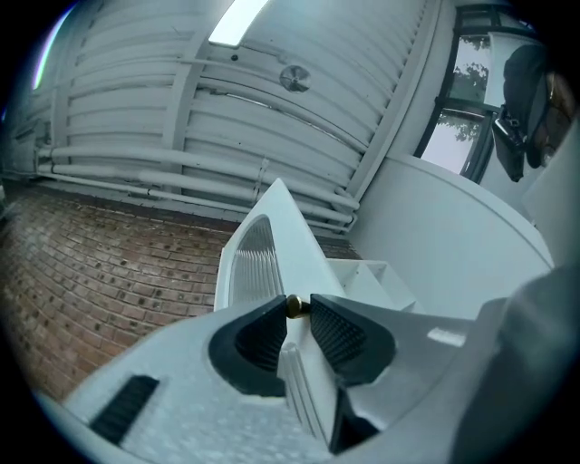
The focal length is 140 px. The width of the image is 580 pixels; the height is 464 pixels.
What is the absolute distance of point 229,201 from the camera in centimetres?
100.2

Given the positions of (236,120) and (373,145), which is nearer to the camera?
(236,120)

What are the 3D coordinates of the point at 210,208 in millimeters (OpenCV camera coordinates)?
(-686, -182, 1037)

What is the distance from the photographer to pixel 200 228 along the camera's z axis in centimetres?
88.2

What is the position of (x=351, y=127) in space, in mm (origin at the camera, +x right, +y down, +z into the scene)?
(602, -1071, 1157)

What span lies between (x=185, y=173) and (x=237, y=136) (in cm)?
58.7

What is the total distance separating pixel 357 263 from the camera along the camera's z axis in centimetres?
71.7

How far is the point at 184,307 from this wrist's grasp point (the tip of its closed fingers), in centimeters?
66.2

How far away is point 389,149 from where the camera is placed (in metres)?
1.182

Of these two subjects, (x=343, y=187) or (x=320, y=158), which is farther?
(x=343, y=187)

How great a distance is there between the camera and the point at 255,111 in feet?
3.039

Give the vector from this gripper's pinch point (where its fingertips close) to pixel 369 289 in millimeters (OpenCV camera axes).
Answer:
(397, 260, 530)

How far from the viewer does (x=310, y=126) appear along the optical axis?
1.106 metres

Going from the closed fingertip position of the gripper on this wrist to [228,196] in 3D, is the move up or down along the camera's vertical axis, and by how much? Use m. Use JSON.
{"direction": "up", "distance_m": 0.303}

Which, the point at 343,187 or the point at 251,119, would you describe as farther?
the point at 343,187

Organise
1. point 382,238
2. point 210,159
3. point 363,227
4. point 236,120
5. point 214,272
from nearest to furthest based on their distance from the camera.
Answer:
point 214,272 < point 210,159 < point 236,120 < point 382,238 < point 363,227

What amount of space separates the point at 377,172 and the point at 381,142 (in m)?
0.332

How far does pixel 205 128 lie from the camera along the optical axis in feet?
2.932

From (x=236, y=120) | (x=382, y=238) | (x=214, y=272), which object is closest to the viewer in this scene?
(x=214, y=272)

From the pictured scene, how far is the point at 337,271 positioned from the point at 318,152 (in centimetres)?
116.9

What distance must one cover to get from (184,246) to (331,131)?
1.574 m

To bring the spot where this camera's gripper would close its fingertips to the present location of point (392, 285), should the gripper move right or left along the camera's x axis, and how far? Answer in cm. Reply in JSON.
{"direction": "right", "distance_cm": 65.2}

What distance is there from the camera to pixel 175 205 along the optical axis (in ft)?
3.002

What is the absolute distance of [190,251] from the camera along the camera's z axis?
703mm

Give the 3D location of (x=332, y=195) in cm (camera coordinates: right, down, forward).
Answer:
(33.5, -30.3, 112.6)

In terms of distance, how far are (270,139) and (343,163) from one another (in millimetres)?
826

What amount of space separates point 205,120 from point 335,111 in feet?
3.896
